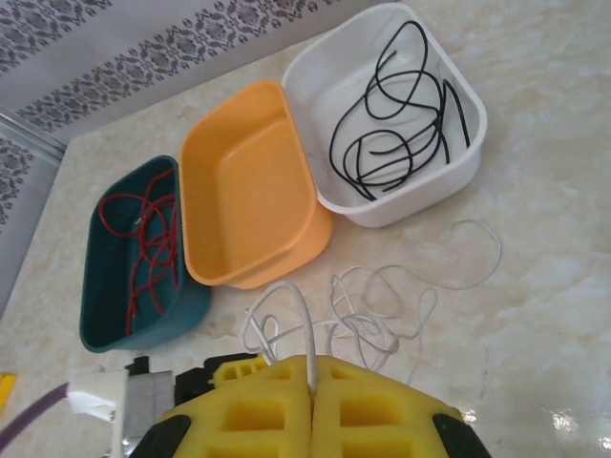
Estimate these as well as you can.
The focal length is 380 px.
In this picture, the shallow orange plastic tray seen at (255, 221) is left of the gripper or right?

left

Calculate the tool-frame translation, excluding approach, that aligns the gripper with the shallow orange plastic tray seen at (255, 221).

6.0 cm to the left, 11.5 cm down

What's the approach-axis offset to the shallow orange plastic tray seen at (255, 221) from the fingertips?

35.1 cm

